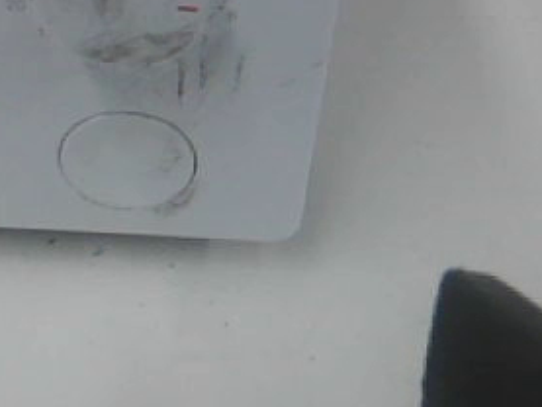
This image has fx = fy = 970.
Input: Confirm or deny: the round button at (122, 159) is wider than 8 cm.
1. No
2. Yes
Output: 1. No
